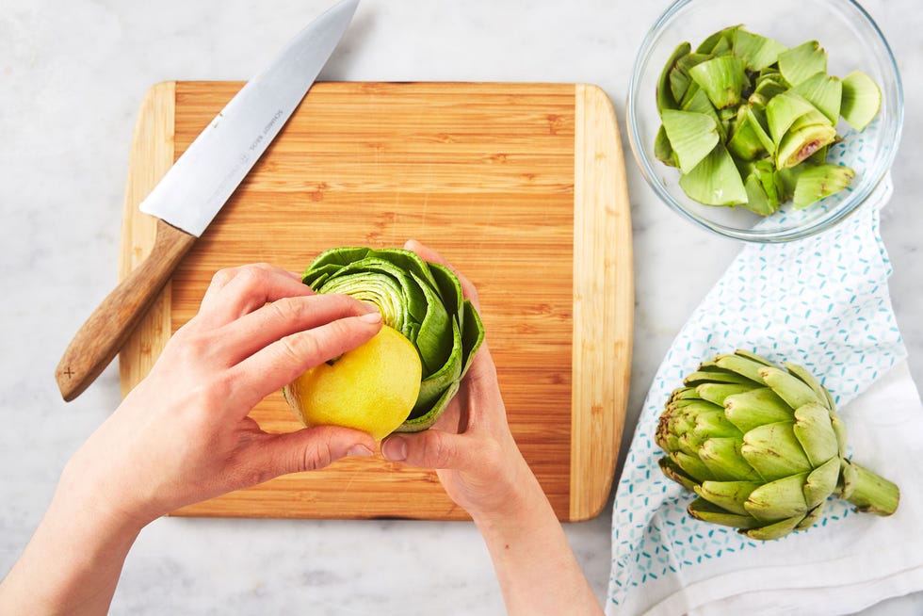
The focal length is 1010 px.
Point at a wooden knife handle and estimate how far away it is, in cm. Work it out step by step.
Position in the image: (121, 314)
Opposite edges: (62, 395), (183, 231)
Span in pixels = sqrt((183 - 62)^2 + (395 - 231)^2) = 204 px
True span ≈ 13.8 cm
Depth = focal length * true span / span in pixels = 1010 * 13.8 / 204 = 68.3 cm
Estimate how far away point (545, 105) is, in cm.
70.3
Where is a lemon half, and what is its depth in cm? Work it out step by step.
Position in the image: (361, 386)
Opposite edges: (293, 410), (421, 365)
Span in pixels = sqrt((421 - 293)^2 + (410 - 365)^2) = 136 px
True span ≈ 6.4 cm
Depth = focal length * true span / span in pixels = 1010 * 6.4 / 136 = 47.5 cm
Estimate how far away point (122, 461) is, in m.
0.501
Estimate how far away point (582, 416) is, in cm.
70.5
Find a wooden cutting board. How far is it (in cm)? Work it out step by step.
Position in the image: (459, 206)
Opposite edges: (135, 146), (628, 342)
Span in pixels = sqrt((628 - 135)^2 + (342 - 146)^2) = 531 px
True span ≈ 37.1 cm
Depth = focal length * true span / span in pixels = 1010 * 37.1 / 531 = 70.6 cm
